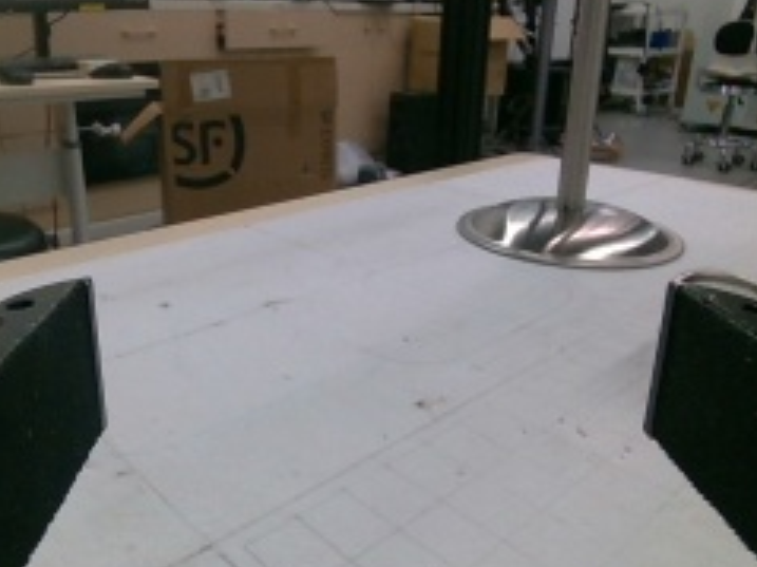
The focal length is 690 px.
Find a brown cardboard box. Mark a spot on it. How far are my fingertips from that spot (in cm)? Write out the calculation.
Where the fingertips would meet: at (370, 320), depth ≈ 11.2 cm
Brown cardboard box: at (248, 109), depth ≈ 193.9 cm
Forward = object depth − fingertip depth = 193.9 − 11.2 = 182.7 cm
Right of the fingertips ≈ -16.8 cm
Down from the fingertips ≈ -48.6 cm
Total distance = √(forward² + right² + down²) = √(182.7² + (-16.8)² + (-48.6)²) = 189.8 cm
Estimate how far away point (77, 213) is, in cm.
193.9
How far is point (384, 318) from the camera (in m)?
0.342
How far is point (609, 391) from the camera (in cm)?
27.6
